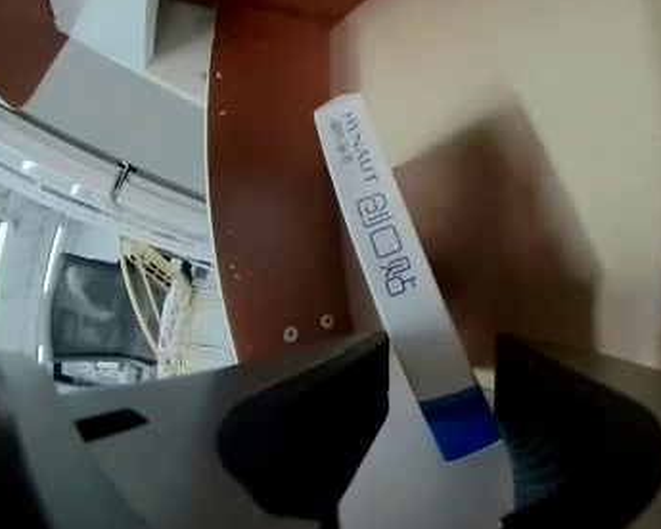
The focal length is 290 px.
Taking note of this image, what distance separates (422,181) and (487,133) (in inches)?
1.87

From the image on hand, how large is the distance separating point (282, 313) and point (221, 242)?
0.217 feet

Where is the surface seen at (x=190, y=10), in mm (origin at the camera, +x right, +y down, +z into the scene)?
(-124, -178, 175)

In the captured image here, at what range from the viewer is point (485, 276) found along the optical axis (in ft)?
0.421

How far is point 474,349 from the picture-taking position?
0.140 meters

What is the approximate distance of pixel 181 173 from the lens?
520 millimetres

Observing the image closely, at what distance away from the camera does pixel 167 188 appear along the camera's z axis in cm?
51.2

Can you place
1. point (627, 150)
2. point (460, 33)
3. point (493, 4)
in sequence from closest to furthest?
point (627, 150), point (493, 4), point (460, 33)

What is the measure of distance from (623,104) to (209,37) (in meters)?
0.267

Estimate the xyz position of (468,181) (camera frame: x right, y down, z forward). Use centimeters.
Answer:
(6.7, -4.0, 12.8)

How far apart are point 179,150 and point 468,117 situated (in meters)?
0.536

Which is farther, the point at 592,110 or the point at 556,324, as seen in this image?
the point at 556,324

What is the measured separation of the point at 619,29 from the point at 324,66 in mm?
218

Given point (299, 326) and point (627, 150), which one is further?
point (299, 326)

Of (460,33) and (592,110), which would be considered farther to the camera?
(460,33)

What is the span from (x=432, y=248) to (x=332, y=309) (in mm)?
111

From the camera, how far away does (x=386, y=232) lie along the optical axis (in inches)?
3.99

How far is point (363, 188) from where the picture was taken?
10.4 cm

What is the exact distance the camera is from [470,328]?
0.141 m

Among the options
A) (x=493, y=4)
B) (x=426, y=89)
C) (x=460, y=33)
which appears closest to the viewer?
(x=493, y=4)

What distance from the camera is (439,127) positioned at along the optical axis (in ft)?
0.455

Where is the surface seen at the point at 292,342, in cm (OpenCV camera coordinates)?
(-3.0, 5.8, 23.2)

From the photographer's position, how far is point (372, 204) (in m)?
0.103
